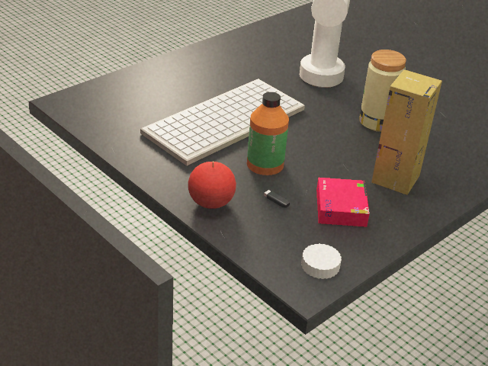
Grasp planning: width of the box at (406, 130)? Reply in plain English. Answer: The estimated width of the box at (406, 130) is 0.3 ft.
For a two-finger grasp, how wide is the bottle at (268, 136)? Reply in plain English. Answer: The bottle at (268, 136) is approximately 0.2 ft in width.
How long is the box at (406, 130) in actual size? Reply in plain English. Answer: The real-world length of the box at (406, 130) comes to approximately 0.7 ft.
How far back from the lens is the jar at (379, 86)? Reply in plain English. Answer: The estimated depth of the jar at (379, 86) from the camera is 4.8 ft.
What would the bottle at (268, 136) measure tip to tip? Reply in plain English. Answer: The estimated length of the bottle at (268, 136) is 0.5 ft.
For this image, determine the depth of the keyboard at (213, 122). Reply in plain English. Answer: From where the picture was taken, the keyboard at (213, 122) is about 4.9 ft away.
